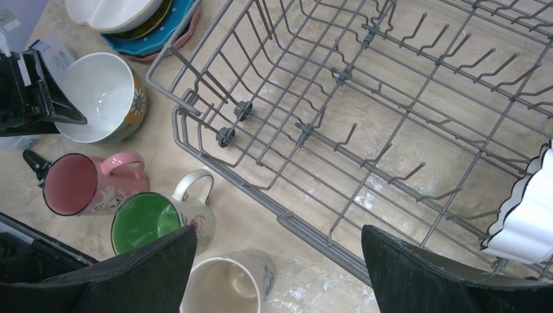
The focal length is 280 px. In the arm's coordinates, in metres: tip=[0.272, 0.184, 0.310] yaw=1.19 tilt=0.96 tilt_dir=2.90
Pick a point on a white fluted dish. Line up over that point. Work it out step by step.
White fluted dish: at (528, 208)
Going straight down, the gripper lands at: (305, 225)
Error right in the image: about 0.208 m
Error up in the image: about 0.014 m
Image right, in the arm's axes = (cos(yaw), sin(yaw)) = (cos(1.19), sin(1.19)) = (0.372, 0.928)
Image up, in the arm's axes = (-sin(yaw), cos(yaw)) = (-0.928, 0.372)
Move = error right * image right + error up * image up = 0.208 * (0.372, 0.928) + 0.014 * (-0.928, 0.372) = (0.064, 0.198) m
Goal = tip + move = (0.272, 0.184) + (0.064, 0.198) = (0.336, 0.382) m
Length of the move = sqrt(0.064^2 + 0.198^2) = 0.208 m
Already lined up (within 0.02 m)? 0.208 >= 0.02, so no
